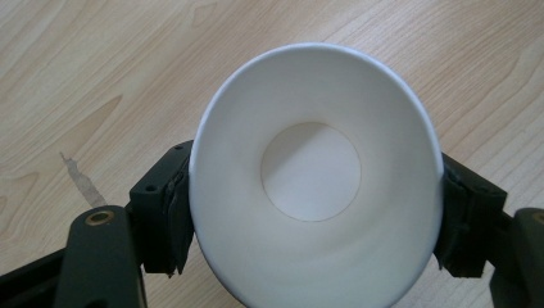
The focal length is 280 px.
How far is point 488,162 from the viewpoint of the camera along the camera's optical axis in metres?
0.148

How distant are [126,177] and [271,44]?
119 millimetres

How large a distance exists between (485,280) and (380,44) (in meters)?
0.139

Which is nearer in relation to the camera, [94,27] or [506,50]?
[506,50]

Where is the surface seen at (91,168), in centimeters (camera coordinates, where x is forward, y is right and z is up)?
(16.9, -11.0, -0.9)

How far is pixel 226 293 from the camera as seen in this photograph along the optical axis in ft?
0.498

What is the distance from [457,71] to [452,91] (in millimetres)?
13

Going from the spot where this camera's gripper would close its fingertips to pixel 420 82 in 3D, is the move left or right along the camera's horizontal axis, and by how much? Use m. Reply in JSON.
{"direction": "right", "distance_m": 0.075}

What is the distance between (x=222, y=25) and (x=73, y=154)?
0.123m

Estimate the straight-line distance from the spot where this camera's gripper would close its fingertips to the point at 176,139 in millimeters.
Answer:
88

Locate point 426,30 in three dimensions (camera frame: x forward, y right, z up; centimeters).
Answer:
(16.2, 9.2, 7.2)

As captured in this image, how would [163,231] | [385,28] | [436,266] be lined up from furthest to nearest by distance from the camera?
[385,28] → [436,266] → [163,231]

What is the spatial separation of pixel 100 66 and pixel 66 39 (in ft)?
0.111

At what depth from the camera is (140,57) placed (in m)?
0.177

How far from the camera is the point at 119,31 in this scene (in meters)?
0.181

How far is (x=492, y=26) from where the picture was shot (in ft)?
0.519

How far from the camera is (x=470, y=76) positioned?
0.510 feet

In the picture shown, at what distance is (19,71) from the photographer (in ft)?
0.605

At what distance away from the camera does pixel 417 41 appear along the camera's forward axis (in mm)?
161

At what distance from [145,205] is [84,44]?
0.171 m

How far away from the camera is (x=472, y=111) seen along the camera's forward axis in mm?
153

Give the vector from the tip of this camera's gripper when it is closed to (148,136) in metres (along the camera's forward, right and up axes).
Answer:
(0.056, -0.085, 0.017)

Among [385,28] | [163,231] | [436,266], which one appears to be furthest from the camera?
[385,28]

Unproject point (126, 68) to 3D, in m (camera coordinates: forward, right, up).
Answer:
(0.177, -0.092, 0.054)

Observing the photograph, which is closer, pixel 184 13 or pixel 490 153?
pixel 490 153

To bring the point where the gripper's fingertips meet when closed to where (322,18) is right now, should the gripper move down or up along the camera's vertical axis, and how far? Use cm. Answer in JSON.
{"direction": "up", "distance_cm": 8.9}

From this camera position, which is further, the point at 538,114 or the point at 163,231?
the point at 538,114
